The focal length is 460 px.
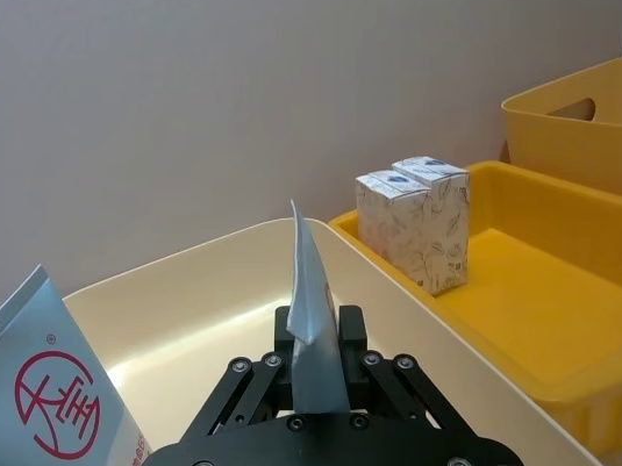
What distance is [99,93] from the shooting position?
0.326 metres

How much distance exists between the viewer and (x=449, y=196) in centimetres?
34.5

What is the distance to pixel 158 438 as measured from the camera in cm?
30.9

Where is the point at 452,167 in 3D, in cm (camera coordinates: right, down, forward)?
(10.9, -5.0, 35.3)

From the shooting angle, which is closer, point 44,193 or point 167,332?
point 44,193

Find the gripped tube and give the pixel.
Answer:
(307, 302)

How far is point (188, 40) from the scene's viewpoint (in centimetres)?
33.4

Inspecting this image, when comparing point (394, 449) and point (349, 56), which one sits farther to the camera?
point (349, 56)

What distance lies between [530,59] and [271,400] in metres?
0.434

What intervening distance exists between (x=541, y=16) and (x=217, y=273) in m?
0.383

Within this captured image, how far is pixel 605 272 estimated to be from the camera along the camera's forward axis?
349mm

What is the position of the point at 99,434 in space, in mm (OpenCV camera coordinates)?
(-77, 73, 163)

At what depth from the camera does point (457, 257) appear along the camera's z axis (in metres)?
0.369

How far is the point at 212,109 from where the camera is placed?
1.172 ft

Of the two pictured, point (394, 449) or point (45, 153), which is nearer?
point (394, 449)

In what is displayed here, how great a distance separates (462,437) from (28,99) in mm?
337

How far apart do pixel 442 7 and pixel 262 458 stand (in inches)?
15.60

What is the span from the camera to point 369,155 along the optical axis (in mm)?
420
